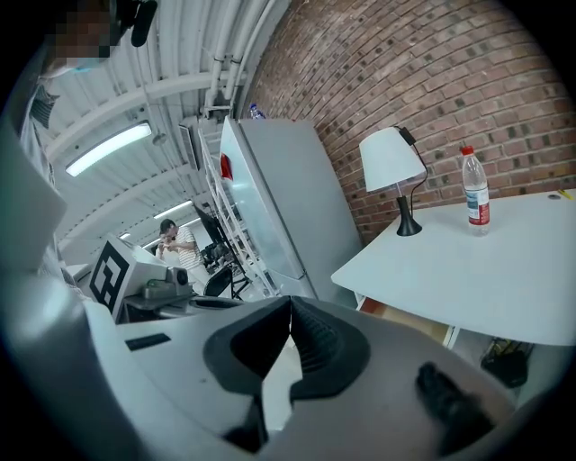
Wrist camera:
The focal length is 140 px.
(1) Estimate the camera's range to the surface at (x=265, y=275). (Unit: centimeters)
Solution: Around 115.2 cm.
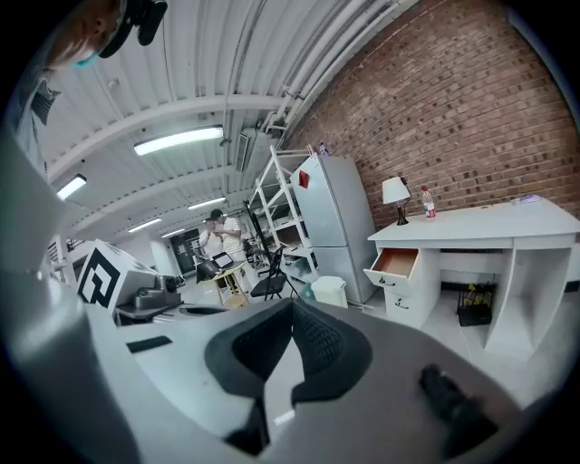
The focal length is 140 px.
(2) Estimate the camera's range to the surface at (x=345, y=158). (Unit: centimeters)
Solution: Around 129.6 cm.
